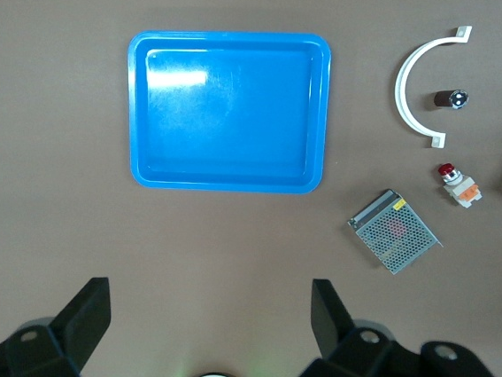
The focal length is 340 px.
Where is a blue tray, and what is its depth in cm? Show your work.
Position in the image: (227, 106)
Edge pixels: (130, 109), (326, 114)
Size in pixels = sqrt((326 - 130)^2 + (114 - 109)^2) = 196 px
True size: about 33.2 cm
Depth = focal length * true size / size in pixels = 340 * 33.2 / 196 = 57.6 cm
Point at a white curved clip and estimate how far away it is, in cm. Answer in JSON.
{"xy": [462, 35], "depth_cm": 54.6}
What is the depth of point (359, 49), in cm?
57.6
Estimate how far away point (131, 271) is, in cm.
67.4
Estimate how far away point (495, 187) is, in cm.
61.1
